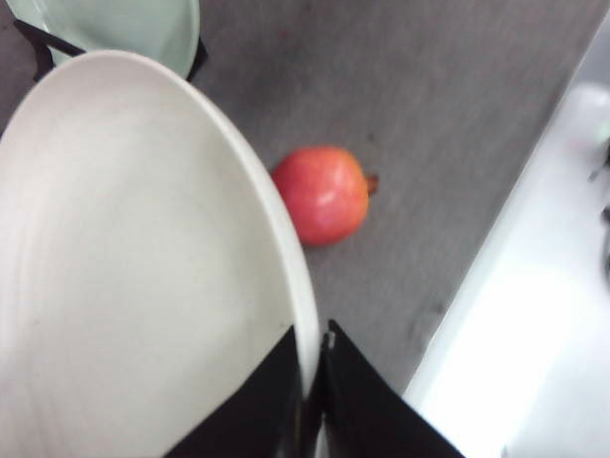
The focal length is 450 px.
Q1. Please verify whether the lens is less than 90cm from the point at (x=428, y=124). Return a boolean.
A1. True

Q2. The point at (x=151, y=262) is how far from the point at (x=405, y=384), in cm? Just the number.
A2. 25.3

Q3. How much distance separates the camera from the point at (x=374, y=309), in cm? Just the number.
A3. 37.2

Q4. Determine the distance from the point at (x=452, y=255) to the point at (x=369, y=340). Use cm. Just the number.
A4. 10.0

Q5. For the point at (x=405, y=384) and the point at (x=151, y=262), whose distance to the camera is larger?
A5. point at (x=405, y=384)

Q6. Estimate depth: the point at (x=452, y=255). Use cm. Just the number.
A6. 37.5

